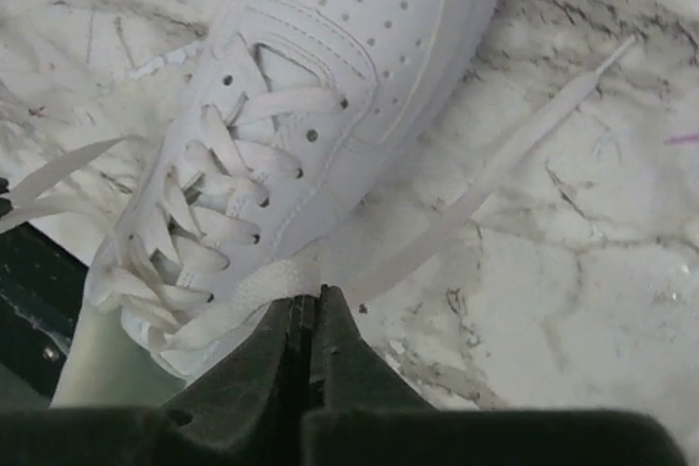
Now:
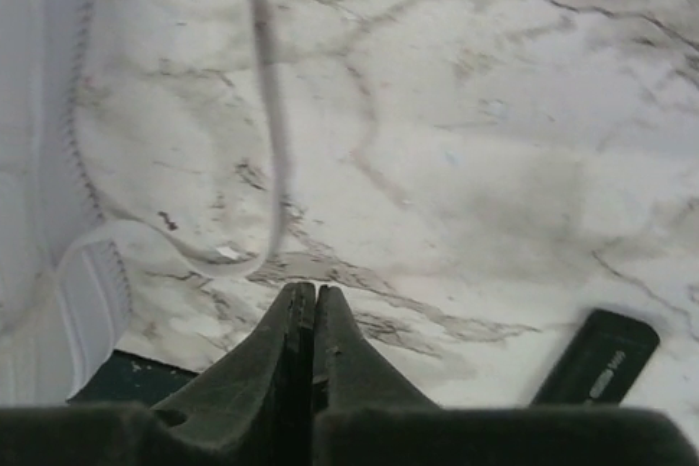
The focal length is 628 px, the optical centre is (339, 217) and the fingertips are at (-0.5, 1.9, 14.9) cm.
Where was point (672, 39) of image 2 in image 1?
out of view
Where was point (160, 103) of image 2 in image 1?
[415, 224]
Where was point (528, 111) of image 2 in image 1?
[692, 343]
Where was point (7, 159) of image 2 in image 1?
[330, 231]
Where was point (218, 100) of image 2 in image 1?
[464, 241]
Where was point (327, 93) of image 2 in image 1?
[551, 272]
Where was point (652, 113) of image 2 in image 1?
out of view
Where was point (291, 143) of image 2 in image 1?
[501, 293]
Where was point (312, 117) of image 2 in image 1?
[529, 282]
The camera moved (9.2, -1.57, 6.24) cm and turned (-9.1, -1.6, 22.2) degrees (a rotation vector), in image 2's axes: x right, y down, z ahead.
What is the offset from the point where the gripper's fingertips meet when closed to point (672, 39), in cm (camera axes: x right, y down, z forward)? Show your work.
In image 1: out of view, so can't triangulate
Depth ~ 15.4 cm
Right of the camera = (x - centre x) * depth / focal length = (672 - 339) * 15.4 / 628 = 8.2 cm
Down from the camera = (y - centre y) * depth / focal length = (39 - 217) * 15.4 / 628 = -4.4 cm
From the fingertips = (right, down, depth) - fingertips = (8.2, -4.4, 15.4) - (-0.5, 1.9, 14.9) = (8.7, -6.3, 0.5) cm
Between the fingers? no
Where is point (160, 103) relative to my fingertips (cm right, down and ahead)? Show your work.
In image 1: (415, 224)
Lens distortion: small
With the camera's turn undone = (415, 224) rotated by (9.1, 1.6, -22.2) degrees = (411, 93)
Shift in x = 411 - 160 = 251 px
Pixels from centre = 411 - 339 = 72 px
Depth = (focal length * move right - pixels from centre * move ahead) / shift = (628 * 9.2 - 72 * 6.24) / 251 = (5777.6 - 449.28) / 251 = 5328.32 / 251 = 21.2 cm
Right of the camera = (x - centre x) * depth / focal length = (160 - 339) * 21.2 / 628 = -6.0 cm
Down from the camera = (y - centre y) * depth / focal length = (103 - 217) * 21.2 / 628 = -3.8 cm
From the fingertips = (right, down, depth) - fingertips = (-6.0, -3.8, 21.2) - (-0.5, 1.9, 14.9) = (-5.5, -5.7, 6.3) cm
Between the fingers? no
